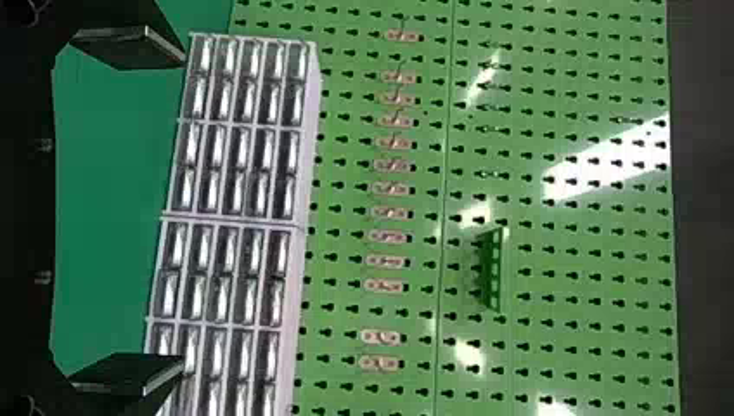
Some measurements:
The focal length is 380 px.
**Question:** Which is farther away in this picture, the surface at (331, 356) or the surface at (68, 91)?
**Answer:** The surface at (331, 356)

**Question:** Find the distance between the surface at (354, 170) and the camera. Spell it out.
**Answer:** Seventy-nine centimetres

**Question:** Which has the larger distance to the camera, the surface at (603, 122) or the surface at (215, 247)?
**Answer:** The surface at (603, 122)

